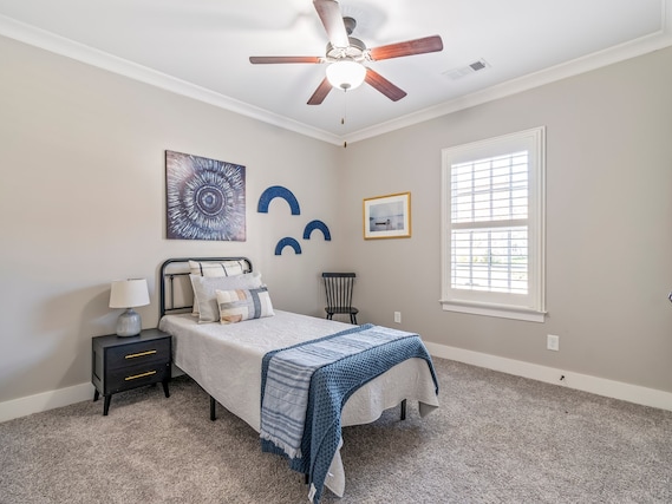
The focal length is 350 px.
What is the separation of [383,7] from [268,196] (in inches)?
87.8

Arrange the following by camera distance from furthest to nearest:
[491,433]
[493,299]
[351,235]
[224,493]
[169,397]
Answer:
[351,235] > [493,299] > [169,397] > [491,433] > [224,493]

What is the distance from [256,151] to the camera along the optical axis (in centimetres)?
388

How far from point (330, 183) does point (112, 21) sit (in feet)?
9.24

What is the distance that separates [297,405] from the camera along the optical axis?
173 cm

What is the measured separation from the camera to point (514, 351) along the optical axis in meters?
3.30

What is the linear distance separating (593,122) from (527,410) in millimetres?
2327

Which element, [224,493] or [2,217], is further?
[2,217]

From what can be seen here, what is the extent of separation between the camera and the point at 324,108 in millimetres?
3803

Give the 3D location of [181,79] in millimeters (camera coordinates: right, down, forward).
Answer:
(-1399, -1556, 3165)

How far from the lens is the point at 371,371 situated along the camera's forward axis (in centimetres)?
195

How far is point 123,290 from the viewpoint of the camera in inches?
104

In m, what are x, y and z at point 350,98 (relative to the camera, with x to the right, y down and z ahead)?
(0.14, -1.56, 3.58)

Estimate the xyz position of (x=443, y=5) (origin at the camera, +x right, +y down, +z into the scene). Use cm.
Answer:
(68, -157, 224)

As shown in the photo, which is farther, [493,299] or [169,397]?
[493,299]

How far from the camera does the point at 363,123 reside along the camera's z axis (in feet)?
14.0

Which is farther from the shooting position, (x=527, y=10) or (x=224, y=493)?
(x=527, y=10)

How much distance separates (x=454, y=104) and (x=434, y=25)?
4.35ft

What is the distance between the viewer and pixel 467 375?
10.7 ft

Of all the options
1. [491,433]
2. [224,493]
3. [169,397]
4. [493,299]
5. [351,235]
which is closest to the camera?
[224,493]

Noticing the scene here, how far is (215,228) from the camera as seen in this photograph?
3.50m

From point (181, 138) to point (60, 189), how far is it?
3.53 ft

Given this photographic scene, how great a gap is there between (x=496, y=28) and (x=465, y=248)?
1904mm
